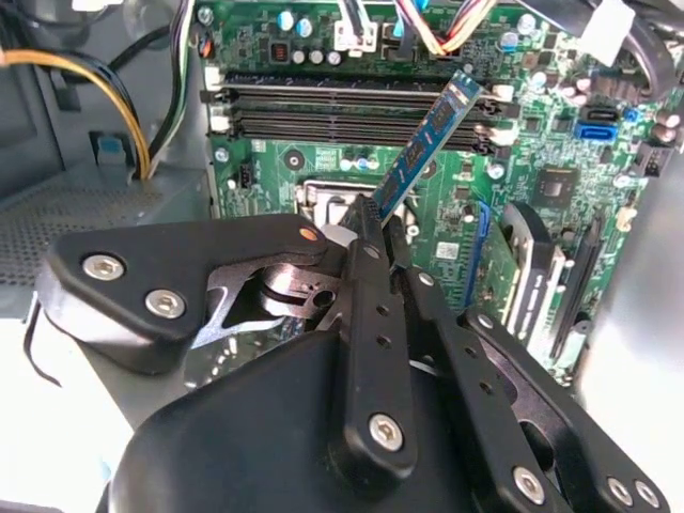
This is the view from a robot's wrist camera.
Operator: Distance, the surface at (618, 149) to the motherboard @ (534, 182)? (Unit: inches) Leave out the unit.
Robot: 1.7
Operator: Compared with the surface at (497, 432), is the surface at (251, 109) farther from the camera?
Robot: yes
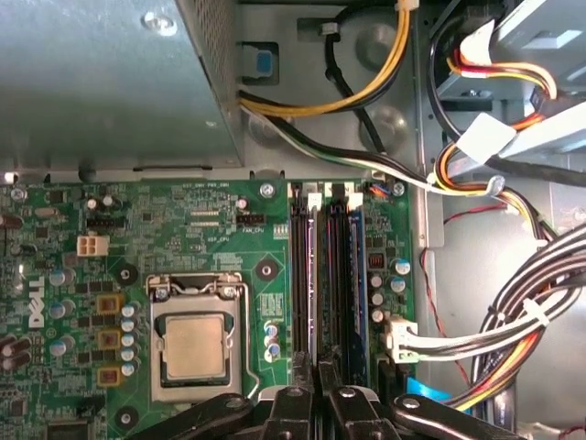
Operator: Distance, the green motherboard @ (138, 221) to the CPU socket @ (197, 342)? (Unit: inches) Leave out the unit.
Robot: 2.8
